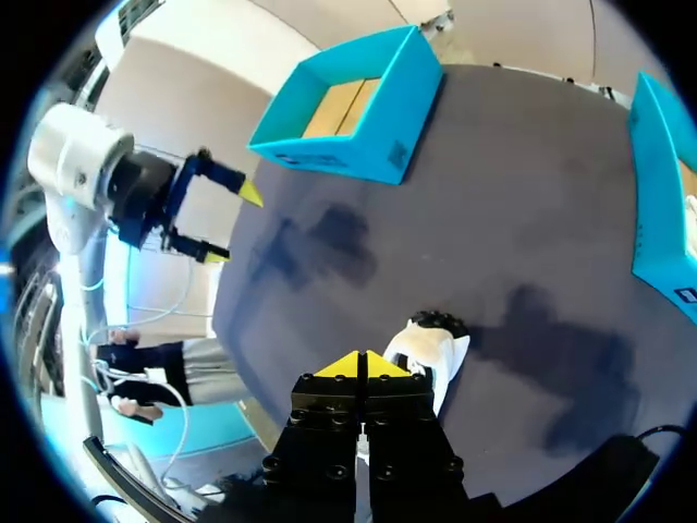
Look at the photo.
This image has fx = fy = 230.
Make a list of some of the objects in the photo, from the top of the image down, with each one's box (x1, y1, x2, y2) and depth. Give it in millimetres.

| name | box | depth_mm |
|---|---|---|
| blue box | [248, 26, 443, 184] | 293 |
| white plush toy | [357, 311, 470, 463] | 216 |

